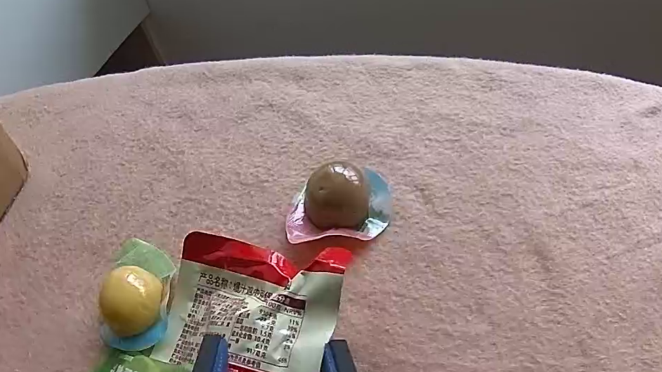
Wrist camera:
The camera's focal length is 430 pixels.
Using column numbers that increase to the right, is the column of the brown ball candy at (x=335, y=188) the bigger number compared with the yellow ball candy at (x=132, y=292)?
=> yes
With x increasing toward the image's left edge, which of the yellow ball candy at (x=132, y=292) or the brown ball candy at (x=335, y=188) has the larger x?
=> the yellow ball candy
